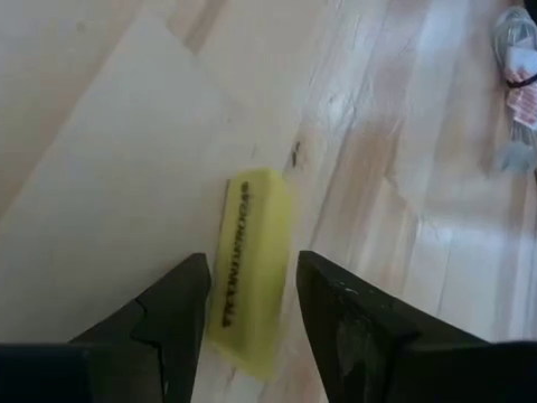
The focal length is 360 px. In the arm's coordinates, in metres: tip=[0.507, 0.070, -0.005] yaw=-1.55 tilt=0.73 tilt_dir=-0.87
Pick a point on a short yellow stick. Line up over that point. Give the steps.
Short yellow stick: pixel (250, 270)
Going straight down, the gripper lands at: (255, 268)
Offset right in the image ≈ -0.004 m
Offset up in the image ≈ 0.000 m
Image right, in the arm's axes = (cos(yaw), sin(yaw)) = (cos(-1.55), sin(-1.55)) = (0.021, -1.000)
Image up, in the arm's axes = (-sin(yaw), cos(yaw)) = (1.000, 0.021)
Move = offset right · image right + offset up · image up = -0.004 · (0.021, -1.000) + 0.000 · (1.000, 0.021) = (0.000, 0.004) m
New position = tip + move = (0.507, 0.070) + (0.000, 0.004) = (0.507, 0.074) m
Length of the move = √(0.000² + 0.004²) = 0.004 m
Lined up already (within 0.02 m)? 0.004 < 0.02, so yes
